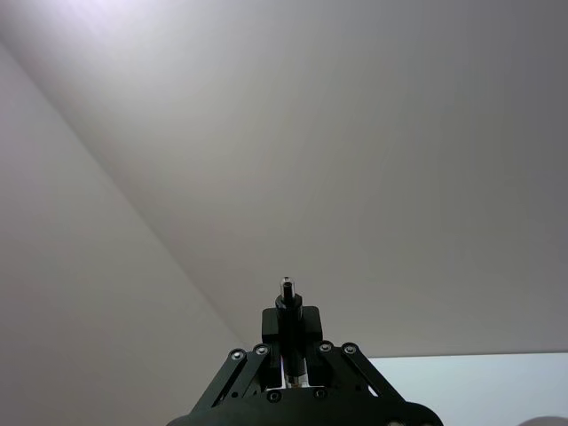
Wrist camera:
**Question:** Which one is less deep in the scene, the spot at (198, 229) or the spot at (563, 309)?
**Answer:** spot at (563, 309)

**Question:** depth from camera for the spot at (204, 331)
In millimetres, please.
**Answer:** 831

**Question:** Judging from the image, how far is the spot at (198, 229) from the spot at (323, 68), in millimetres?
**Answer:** 522

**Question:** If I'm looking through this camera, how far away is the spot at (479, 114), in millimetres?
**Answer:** 409

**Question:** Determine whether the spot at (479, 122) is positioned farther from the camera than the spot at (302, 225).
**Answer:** no

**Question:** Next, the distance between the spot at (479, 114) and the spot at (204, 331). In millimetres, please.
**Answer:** 715

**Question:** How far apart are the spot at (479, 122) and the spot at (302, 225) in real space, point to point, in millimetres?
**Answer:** 348

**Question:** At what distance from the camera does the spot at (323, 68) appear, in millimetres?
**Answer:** 471

